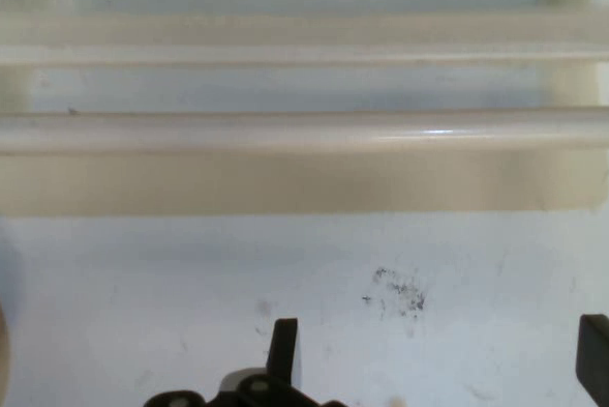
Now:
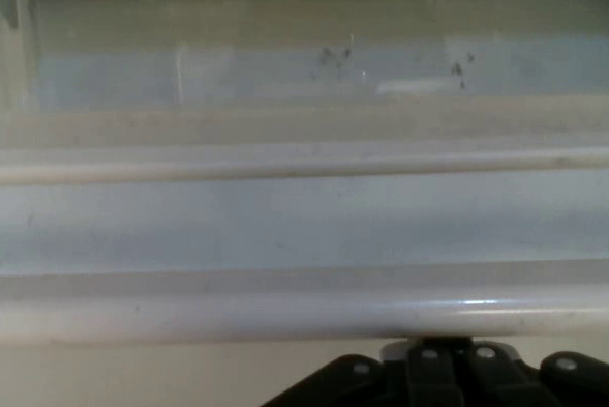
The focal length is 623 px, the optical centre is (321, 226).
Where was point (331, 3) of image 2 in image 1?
out of view
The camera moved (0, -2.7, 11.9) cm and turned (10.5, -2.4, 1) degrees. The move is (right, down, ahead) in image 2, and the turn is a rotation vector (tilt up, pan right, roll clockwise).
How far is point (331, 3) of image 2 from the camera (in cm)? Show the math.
In image 1: out of view, so can't triangulate
Estimated depth ≈ 37.0 cm
